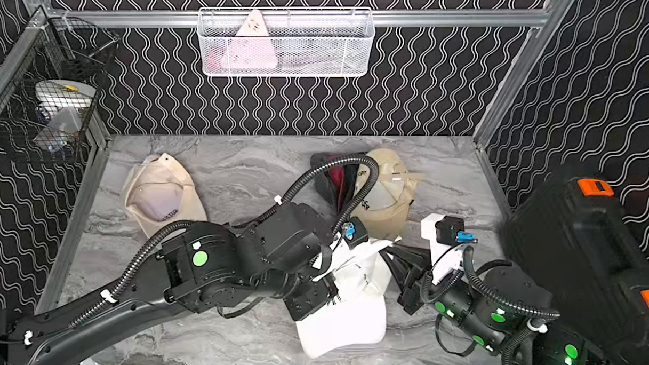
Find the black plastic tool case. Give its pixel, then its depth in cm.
(574, 243), 75.6 cm
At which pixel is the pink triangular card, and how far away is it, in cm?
(246, 54), 89.4 cm
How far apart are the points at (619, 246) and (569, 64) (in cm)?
43.2
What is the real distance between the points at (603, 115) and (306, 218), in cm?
121.4
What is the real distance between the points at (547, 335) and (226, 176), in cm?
82.7
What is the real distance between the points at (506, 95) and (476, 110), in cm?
9.6
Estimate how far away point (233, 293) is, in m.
0.402
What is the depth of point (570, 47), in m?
0.903
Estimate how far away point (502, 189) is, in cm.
117.0
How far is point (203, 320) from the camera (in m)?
0.882
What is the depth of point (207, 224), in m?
0.434
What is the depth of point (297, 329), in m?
0.704
